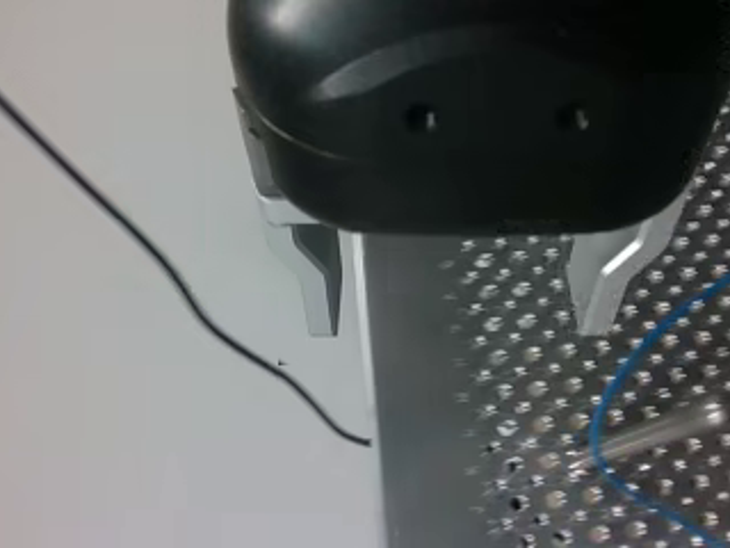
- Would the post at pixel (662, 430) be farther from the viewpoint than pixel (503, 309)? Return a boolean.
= False
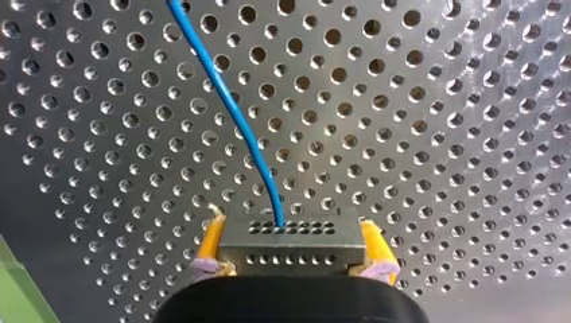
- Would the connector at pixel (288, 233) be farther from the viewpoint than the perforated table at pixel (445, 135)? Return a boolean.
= False
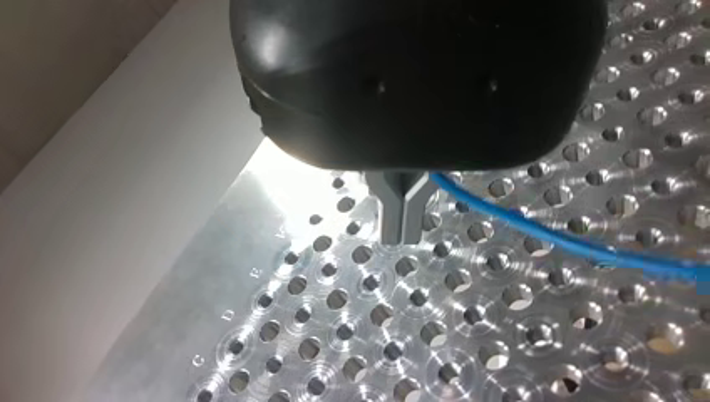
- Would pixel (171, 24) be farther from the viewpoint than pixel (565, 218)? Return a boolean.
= True
